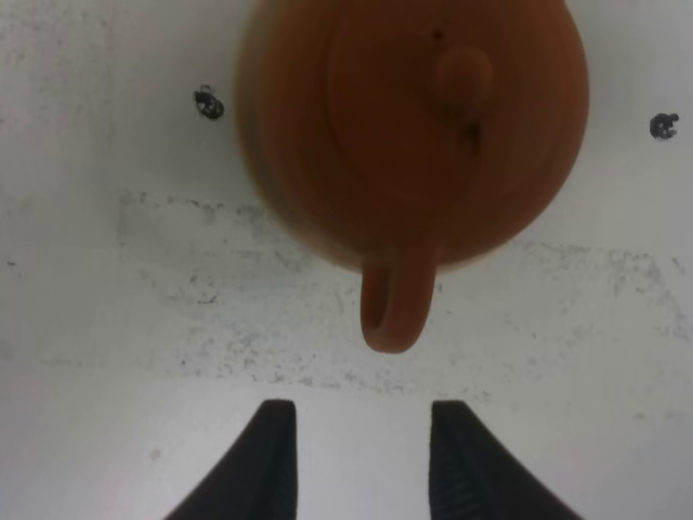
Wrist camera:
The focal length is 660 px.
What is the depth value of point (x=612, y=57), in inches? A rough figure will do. Roughly 9 inches from the viewpoint.
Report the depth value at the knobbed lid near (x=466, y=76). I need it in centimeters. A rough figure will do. Roughly 14 centimeters from the viewpoint.
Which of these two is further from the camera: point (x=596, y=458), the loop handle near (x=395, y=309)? That would be point (x=596, y=458).
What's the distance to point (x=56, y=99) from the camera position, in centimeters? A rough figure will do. The camera is 21 centimeters from point (x=56, y=99).
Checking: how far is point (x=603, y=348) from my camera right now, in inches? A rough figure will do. Somewhere near 9 inches.
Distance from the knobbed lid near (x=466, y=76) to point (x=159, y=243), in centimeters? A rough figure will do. Around 12 centimeters.
